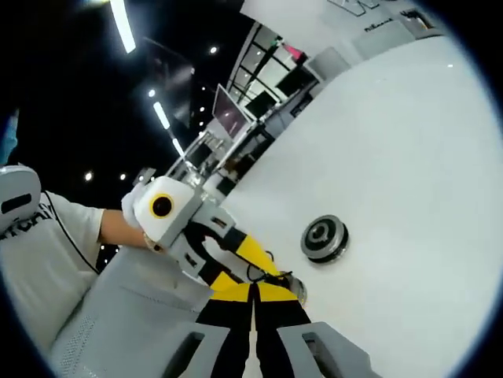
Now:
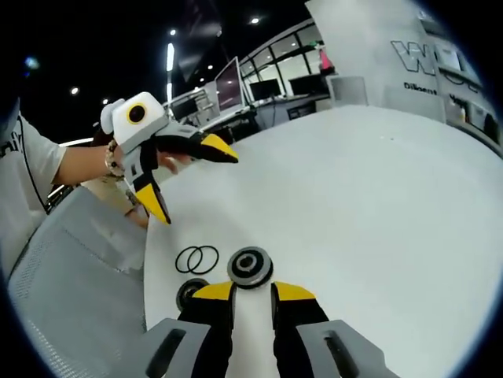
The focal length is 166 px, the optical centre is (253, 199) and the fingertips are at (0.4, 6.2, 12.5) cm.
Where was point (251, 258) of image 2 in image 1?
[322, 227]
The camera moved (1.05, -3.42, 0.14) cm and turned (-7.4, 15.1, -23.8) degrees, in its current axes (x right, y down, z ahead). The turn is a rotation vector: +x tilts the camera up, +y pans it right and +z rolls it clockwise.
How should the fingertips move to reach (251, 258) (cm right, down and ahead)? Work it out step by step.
In image 1: (322, 227)
Lens distortion: small
Without the rotation = (322, 227) rotated by (7.4, -15.1, 23.8) degrees = (264, 220)
Shift in y = 220 - 258 = -38 px
Pixels from centre = 220 - 199 = 21 px
Depth = (focal length × move down - pixels from centre × move ahead) / shift = (166 × (-3.42) - 21 × 0.14) / (-38) = (-567.72 - 2.94) / (-38) = -570.66 / (-38) = 15.0 cm
Right of the camera ≈ -0.2 cm
Down from the camera ≈ 5.6 cm
From the fingertips = (right, down, depth) - fingertips = (-0.2, 5.6, 15.0) - (0.4, 6.2, 12.5) = (-0.6, -0.6, 2.5) cm
If I closed now, would that point be between the fingertips? no
